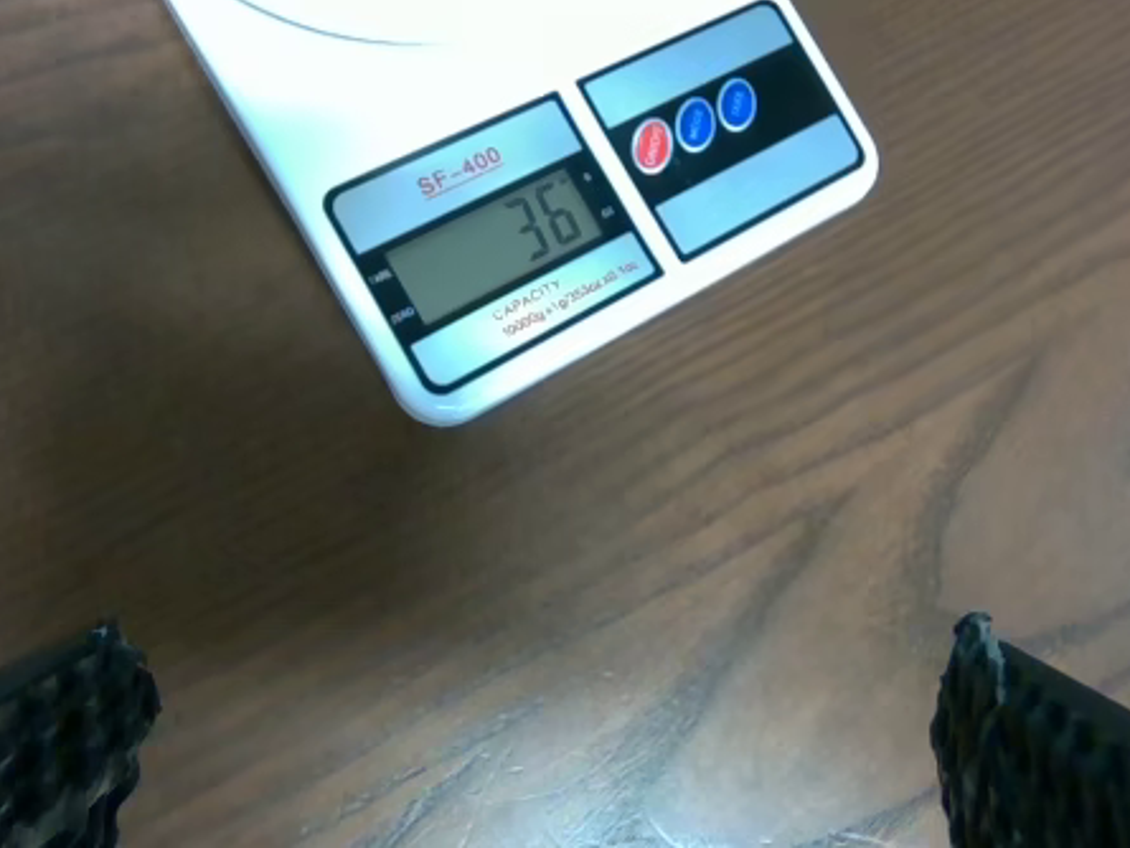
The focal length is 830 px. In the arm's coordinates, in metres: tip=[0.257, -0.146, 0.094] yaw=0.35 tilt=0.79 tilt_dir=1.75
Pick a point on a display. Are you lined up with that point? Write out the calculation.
Display: at (534, 224)
Going straight down, the gripper lands at: (472, 674)
Offset right in the image ≈ 0.010 m
Offset up in the image ≈ 0.105 m
Image right, in the arm's axes = (cos(yaw), sin(yaw)) = (cos(0.35), sin(0.35)) = (0.939, 0.343)
Image up, in the arm's axes = (-sin(yaw), cos(yaw)) = (-0.343, 0.939)
Move = offset right × image right + offset up × image up = 0.010 × (0.939, 0.343) + 0.105 × (-0.343, 0.939) = (-0.027, 0.102) m
Target = tip + move = (0.257, -0.146) + (-0.027, 0.102) = (0.230, -0.044) m
Distance to move = √((-0.027)² + 0.102²) = 0.106 m
Lined up (within 0.02 m)? 0.106 ≥ 0.02, so no
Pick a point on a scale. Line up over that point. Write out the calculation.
Scale: at (547, 115)
Going straight down, the gripper lands at: (472, 674)
Offset right in the image ≈ 0.012 m
Offset up in the image ≈ 0.135 m
Image right, in the arm's axes = (cos(yaw), sin(yaw)) = (cos(0.35), sin(0.35)) = (0.939, 0.343)
Image up, in the arm's axes = (-sin(yaw), cos(yaw)) = (-0.343, 0.939)
Move = offset right × image right + offset up × image up = 0.012 × (0.939, 0.343) + 0.135 × (-0.343, 0.939) = (-0.035, 0.131) m
Target = tip + move = (0.257, -0.146) + (-0.035, 0.131) = (0.222, -0.015) m
Distance to move = √((-0.035)² + 0.131²) = 0.136 m
Lined up already (within 0.02 m)? 0.136 ≥ 0.02, so no
